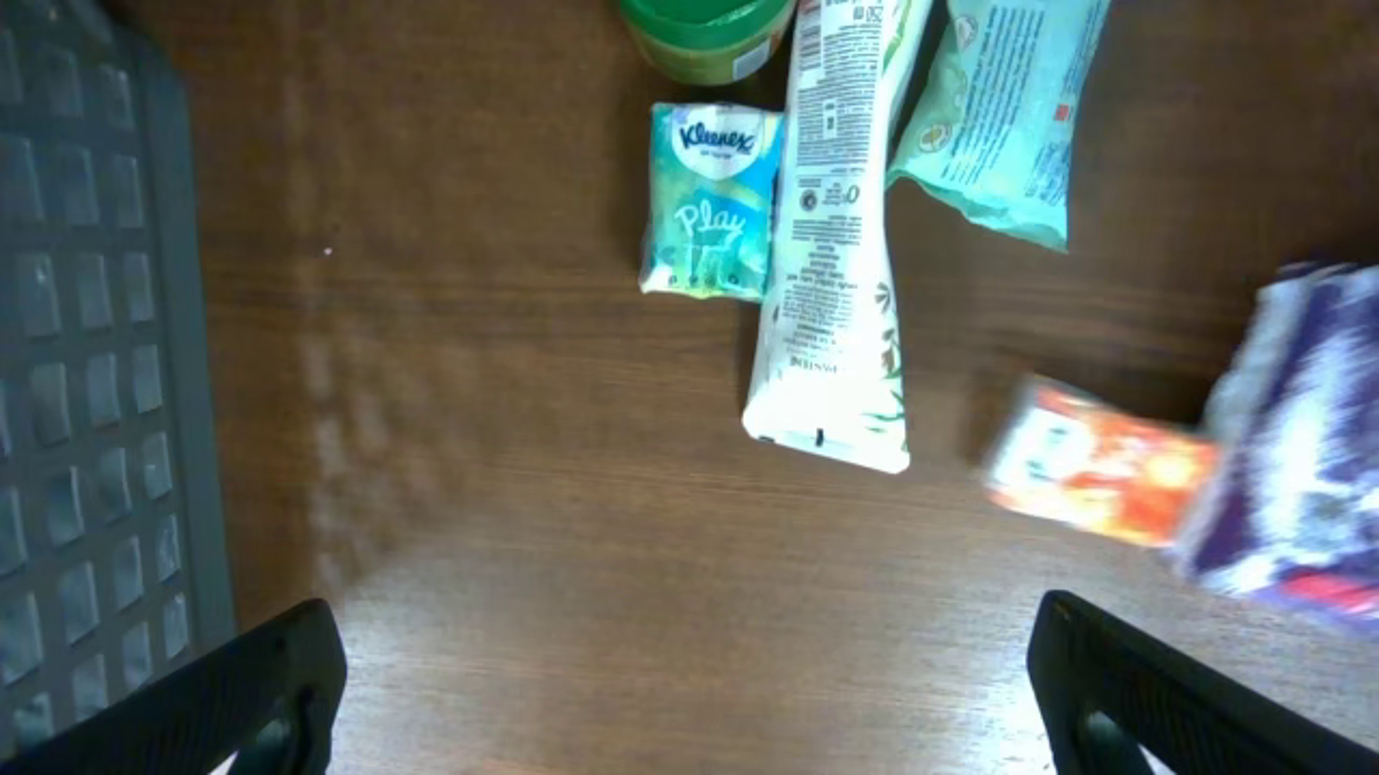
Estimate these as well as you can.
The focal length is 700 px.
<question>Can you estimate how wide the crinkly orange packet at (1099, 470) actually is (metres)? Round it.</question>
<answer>0.05 metres</answer>
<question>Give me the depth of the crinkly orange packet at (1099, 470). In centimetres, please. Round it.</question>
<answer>29 centimetres</answer>
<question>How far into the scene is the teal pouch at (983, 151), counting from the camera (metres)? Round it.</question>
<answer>0.26 metres</answer>
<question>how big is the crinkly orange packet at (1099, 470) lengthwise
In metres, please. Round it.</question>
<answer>0.08 metres</answer>
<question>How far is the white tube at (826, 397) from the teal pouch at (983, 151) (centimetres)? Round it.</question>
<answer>11 centimetres</answer>
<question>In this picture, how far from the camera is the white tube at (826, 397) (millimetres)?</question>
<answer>278 millimetres</answer>
